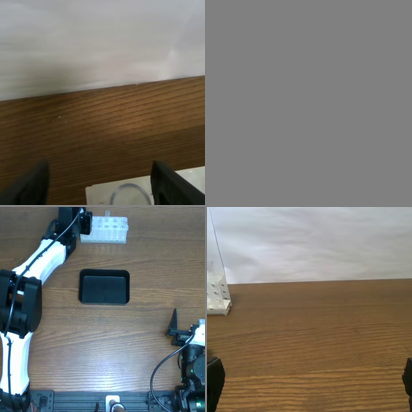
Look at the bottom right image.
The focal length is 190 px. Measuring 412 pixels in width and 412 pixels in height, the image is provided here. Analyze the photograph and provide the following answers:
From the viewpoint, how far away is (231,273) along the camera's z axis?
1.944 ft

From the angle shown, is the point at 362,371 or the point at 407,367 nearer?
the point at 407,367

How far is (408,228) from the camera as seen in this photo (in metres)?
0.56

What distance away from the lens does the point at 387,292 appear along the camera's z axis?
0.56 meters

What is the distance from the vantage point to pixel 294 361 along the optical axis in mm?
328

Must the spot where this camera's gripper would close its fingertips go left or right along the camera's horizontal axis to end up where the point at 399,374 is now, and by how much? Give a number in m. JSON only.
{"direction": "right", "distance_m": 0.147}

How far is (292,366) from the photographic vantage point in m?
0.32

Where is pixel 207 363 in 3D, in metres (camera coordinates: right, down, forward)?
(-0.048, 0.026, 0.089)

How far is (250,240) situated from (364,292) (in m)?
0.37

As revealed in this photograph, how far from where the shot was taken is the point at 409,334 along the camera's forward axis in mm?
391

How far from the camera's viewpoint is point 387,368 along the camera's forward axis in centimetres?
31.3

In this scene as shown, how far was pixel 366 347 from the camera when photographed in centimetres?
35.7

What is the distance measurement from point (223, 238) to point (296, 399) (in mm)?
487

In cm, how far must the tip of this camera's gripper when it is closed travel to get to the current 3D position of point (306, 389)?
20.4

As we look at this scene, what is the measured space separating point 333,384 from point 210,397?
229 mm

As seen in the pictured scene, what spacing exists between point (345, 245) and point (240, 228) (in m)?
0.31

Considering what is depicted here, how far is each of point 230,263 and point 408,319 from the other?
20.79 inches

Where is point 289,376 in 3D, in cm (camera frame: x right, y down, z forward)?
(-3.2, 10.9, 30.1)

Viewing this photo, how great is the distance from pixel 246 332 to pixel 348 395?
0.794ft

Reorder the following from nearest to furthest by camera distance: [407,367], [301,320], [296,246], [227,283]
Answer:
1. [407,367]
2. [301,320]
3. [296,246]
4. [227,283]

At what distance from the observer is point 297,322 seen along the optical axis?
42.9cm

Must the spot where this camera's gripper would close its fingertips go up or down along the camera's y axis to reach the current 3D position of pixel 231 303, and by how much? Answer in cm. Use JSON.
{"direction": "up", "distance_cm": 4.5}

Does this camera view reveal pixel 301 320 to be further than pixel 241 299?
No

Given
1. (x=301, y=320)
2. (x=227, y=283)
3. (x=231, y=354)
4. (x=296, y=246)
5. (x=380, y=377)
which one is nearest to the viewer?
(x=380, y=377)

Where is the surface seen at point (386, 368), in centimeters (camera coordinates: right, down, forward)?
(13.2, 10.1, 31.4)

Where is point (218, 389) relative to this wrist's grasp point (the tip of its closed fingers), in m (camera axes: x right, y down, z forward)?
(-0.049, 0.010, -0.003)

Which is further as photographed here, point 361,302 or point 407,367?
point 361,302
